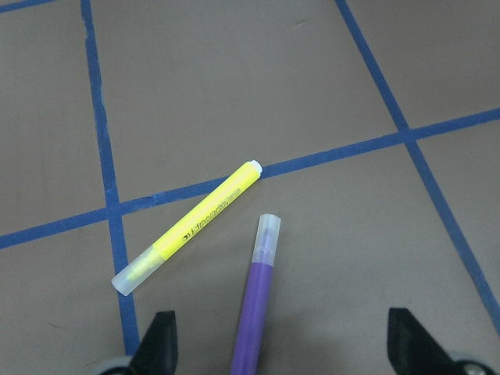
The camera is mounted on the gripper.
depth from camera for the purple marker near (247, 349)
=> About 22.5 centimetres.
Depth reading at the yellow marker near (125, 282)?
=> Looks like 24.5 centimetres.
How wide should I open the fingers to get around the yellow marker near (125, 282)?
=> Around 1.4 centimetres across.
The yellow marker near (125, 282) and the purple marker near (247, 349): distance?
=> Around 9.3 centimetres, point to point.
